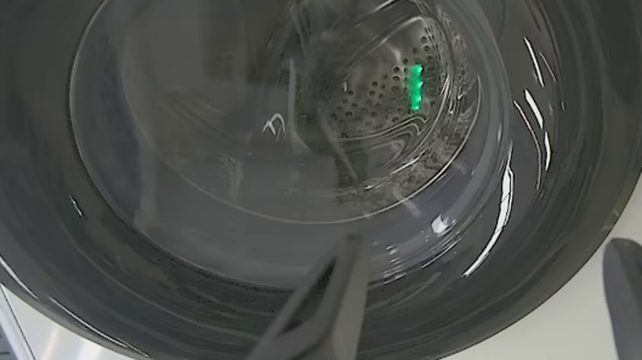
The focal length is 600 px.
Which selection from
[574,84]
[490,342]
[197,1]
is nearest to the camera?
[574,84]

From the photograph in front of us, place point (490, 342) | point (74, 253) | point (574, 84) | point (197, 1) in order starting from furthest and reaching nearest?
point (490, 342) → point (74, 253) → point (197, 1) → point (574, 84)

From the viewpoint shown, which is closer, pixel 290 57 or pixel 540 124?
pixel 540 124

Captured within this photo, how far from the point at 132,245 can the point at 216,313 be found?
0.278ft

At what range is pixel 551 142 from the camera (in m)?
0.398

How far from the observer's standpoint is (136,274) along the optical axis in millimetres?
504

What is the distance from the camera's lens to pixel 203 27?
1.424 feet

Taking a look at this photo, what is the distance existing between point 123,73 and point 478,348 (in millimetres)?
390

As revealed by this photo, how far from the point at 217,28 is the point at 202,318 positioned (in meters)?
0.232

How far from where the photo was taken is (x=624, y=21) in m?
0.336

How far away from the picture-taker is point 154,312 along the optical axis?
51.1 centimetres

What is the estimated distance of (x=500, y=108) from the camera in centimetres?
43.3

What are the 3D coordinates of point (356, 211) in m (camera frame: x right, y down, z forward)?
(0.031, 0.028, 0.524)

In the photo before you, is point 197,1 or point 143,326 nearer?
point 197,1

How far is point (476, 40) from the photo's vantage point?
410 mm

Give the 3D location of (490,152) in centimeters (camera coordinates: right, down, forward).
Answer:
(13.2, -2.1, 45.8)

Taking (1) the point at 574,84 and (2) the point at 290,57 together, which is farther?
(2) the point at 290,57

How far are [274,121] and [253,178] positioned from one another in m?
0.053

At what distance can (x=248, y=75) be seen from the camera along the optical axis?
0.462 m

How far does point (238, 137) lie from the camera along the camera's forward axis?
1.608 feet

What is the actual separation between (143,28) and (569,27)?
275 millimetres

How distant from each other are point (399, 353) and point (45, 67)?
339 mm

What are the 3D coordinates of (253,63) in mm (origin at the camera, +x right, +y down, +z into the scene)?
(-47, -84, 456)
